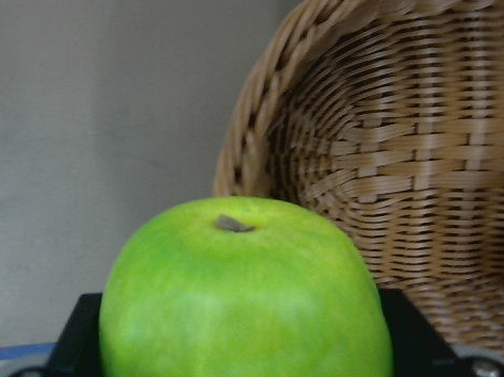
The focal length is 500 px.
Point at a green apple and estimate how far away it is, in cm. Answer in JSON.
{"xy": [233, 289], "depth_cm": 11.7}
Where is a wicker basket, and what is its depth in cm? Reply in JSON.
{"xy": [387, 115], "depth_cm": 28.8}
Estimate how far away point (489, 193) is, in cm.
30.4
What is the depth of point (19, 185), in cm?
28.5
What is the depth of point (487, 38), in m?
0.289
